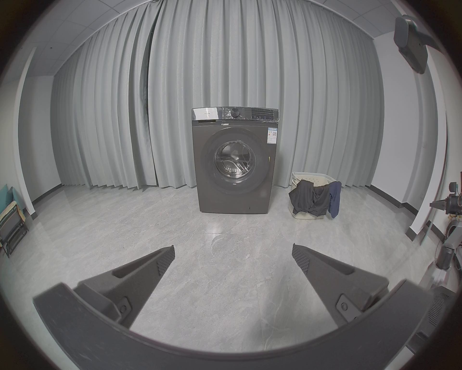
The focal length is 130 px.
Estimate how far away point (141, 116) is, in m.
1.141
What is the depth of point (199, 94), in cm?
112.6
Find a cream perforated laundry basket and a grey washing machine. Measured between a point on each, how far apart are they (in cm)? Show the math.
Cream perforated laundry basket: pixel (318, 179), depth ≈ 105.5 cm
Grey washing machine: pixel (234, 140), depth ≈ 81.3 cm
Difference across the image ≈ 85.1 cm
Depth difference = 105.5 - 81.3 = 24.2 cm
Distance = sqrt(difference across the image^2 + depth difference^2) = sqrt(85.1^2 + 24.2^2) = 88.5 cm
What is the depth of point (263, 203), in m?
1.011
